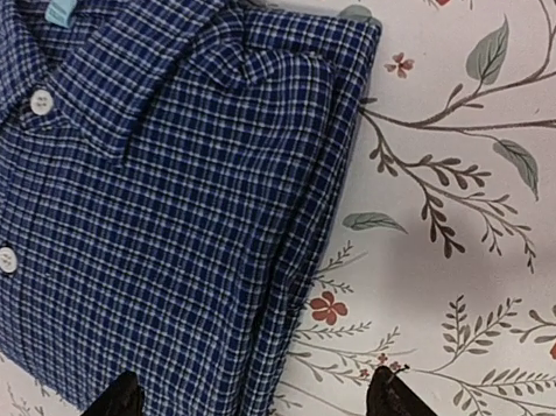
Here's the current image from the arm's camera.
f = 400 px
Operator: Swinging the camera left or right: which one points it more away from the collar?
Robot: right
Operator: Should a hand pushing the collar toward the gripper rest on its right side, camera's view?
Robot: no
